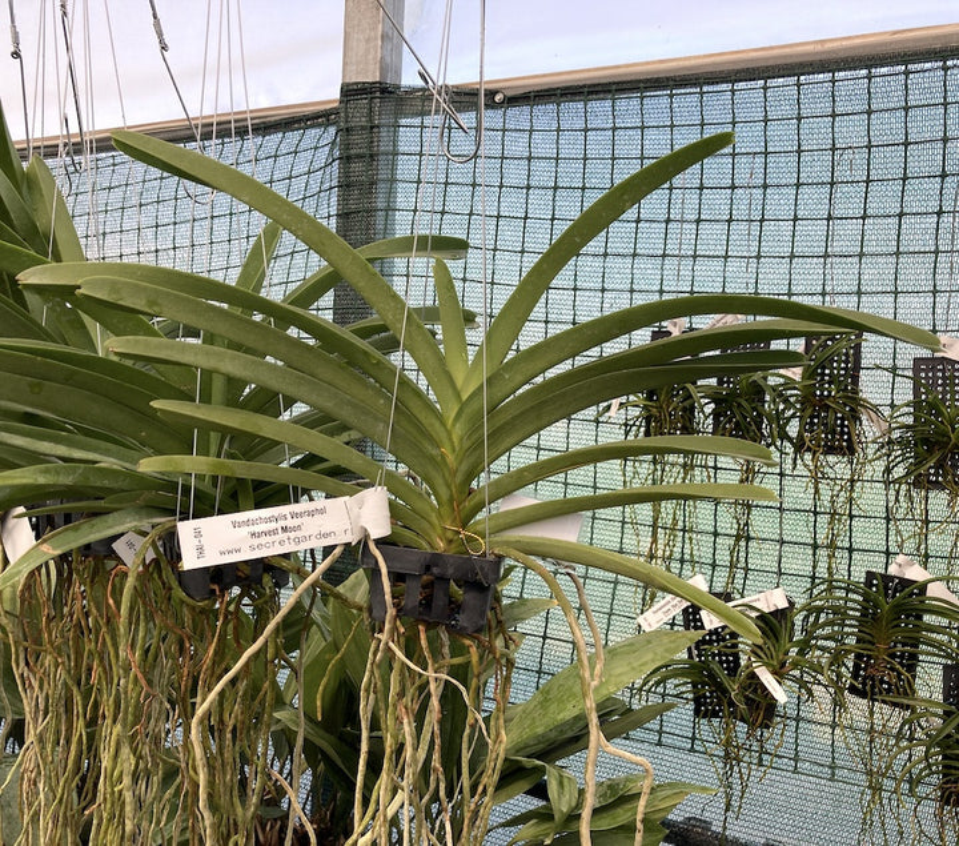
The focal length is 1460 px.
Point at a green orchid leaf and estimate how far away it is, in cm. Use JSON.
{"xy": [311, 240], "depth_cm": 89.6}
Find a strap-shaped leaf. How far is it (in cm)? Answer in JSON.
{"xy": [261, 341], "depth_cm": 91.0}
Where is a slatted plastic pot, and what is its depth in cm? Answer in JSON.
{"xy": [434, 586], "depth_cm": 89.4}
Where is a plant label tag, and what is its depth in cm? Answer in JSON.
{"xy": [284, 528], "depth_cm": 91.1}
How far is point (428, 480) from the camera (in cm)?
96.0
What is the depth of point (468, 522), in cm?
96.3
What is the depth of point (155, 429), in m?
1.039
